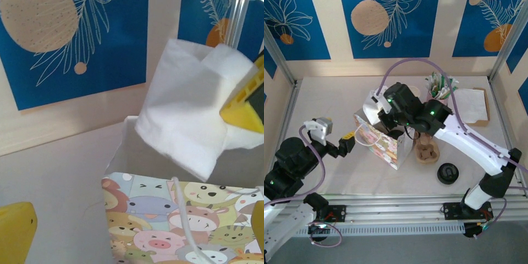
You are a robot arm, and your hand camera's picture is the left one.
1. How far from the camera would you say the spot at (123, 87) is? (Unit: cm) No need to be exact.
Depth: 73 centimetres.
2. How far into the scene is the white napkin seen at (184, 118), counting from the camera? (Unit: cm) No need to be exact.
Somewhere near 20 centimetres.
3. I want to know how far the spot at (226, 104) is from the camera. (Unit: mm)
Roughly 190 millimetres from the viewpoint.
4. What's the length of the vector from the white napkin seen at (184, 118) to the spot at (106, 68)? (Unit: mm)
Around 522 millimetres.
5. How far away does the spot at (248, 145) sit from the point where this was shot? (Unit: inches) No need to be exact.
Roughly 8 inches from the viewpoint.
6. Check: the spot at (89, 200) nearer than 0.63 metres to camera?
yes
